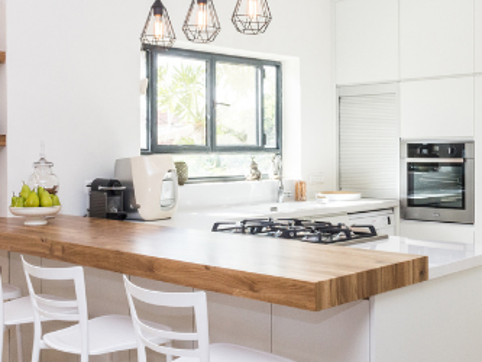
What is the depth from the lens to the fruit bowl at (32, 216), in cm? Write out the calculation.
Opposite edges: (9, 209), (60, 208)
Real size parallel to the image plane ≈ 24.6 cm
Size in pixels = √((60 − 9)² + (209 − 208)²) = 51 px
Focal length ≈ 680 px
Distance = focal length × real size ÷ size in pixels = 680 × 24.6 ÷ 51 = 328.0 cm
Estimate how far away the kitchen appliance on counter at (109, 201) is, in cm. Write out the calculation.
Opposite edges: (107, 178), (107, 218)
Real size parallel to the image plane ≈ 21.7 cm
Size in pixels = 218 − 178 = 40 px
Distance = focal length × real size ÷ size in pixels = 680 × 21.7 ÷ 40 = 368.9 cm
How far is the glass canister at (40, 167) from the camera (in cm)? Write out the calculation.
Opposite edges: (43, 141), (43, 188)
Real size parallel to the image plane ≈ 23.7 cm
Size in pixels = 188 − 141 = 47 px
Distance = focal length × real size ÷ size in pixels = 680 × 23.7 ÷ 47 = 342.9 cm
